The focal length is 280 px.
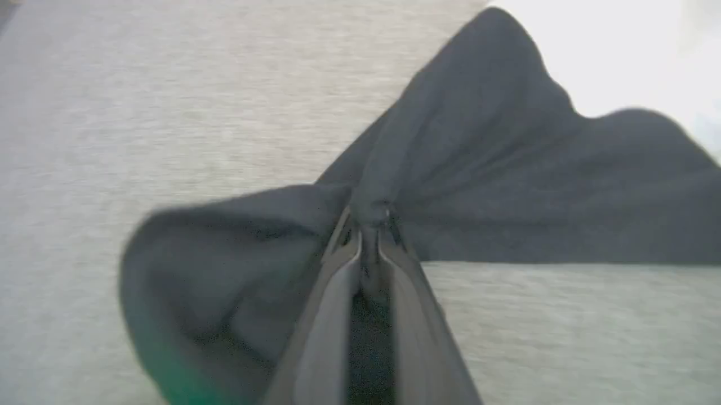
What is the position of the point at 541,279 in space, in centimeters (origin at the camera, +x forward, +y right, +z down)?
(10.7, 7.1, 3.3)

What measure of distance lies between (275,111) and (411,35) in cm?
8.0

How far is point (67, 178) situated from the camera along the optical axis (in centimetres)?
16.0

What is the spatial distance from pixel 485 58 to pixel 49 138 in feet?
0.863

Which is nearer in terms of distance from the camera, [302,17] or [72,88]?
[302,17]

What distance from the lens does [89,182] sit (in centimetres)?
15.6

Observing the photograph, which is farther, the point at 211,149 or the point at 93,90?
the point at 93,90

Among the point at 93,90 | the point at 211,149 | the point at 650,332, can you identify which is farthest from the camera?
the point at 93,90

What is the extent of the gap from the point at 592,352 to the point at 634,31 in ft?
0.479

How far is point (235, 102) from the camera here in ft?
0.492

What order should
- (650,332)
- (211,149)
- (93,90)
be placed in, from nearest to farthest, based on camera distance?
(650,332), (211,149), (93,90)

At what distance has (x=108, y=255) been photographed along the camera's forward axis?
14.0cm

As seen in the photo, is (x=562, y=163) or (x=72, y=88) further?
(x=72, y=88)

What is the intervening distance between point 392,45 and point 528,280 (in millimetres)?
125

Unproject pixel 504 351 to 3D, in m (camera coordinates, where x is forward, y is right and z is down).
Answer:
(0.101, 0.054, 0.059)

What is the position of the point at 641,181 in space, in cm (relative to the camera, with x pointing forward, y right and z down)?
(10.5, 11.2, -0.5)

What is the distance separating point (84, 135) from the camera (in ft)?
0.545

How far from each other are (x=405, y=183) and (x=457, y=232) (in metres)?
0.029

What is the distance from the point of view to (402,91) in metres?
0.133

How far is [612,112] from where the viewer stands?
11.4 cm

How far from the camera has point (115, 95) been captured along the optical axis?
170mm

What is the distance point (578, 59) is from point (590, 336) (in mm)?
119

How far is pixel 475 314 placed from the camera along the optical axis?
0.348 ft
